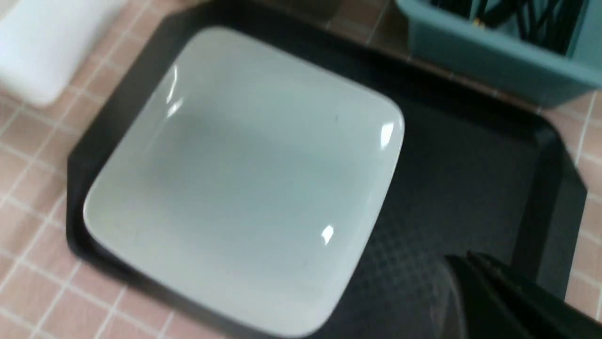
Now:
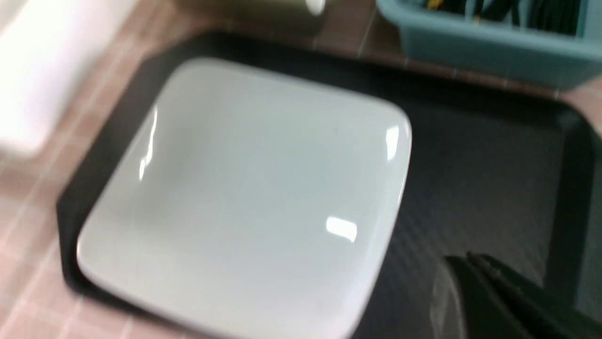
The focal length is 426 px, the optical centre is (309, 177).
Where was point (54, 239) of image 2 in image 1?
[62, 194]
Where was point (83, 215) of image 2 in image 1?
[92, 172]
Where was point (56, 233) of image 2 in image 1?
[64, 189]
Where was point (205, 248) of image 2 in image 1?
[203, 216]
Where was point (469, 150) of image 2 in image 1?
[452, 157]
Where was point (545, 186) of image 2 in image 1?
[515, 197]
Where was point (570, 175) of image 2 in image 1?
[538, 190]
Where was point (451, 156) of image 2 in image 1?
[435, 160]
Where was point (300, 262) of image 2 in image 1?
[289, 238]
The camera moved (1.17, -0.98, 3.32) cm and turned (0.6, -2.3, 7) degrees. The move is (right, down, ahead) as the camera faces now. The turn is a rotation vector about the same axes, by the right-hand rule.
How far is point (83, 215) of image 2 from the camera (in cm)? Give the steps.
In image 1: (92, 172)
Lens distortion: small
With the camera's turn undone = (92, 172) rotated by (-0.6, 2.3, -7) degrees = (114, 201)
Disparity in x = 114 - 83 = 31 px
Pixels from centre = 114 - 309 = -195 px
Depth = (focal length × move right - pixels from centre × move ahead) / disparity = (426 × 1.17 - (-195) × 3.32) / 31 = (498.42 - (-647.4)) / 31 = 1145.82 / 31 = 37.0 cm
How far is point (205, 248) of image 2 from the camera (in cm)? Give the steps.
In image 1: (203, 216)
Lens distortion: small
With the camera's turn undone = (203, 216) rotated by (-0.6, 2.3, -7) degrees = (227, 232)
Disparity in x = 227 - 205 = 22 px
Pixels from centre = 227 - 309 = -82 px
Depth = (focal length × move right - pixels from centre × move ahead) / disparity = (426 × 1.17 - (-82) × 3.32) / 22 = (498.42 - (-272.24)) / 22 = 770.66 / 22 = 35.0 cm
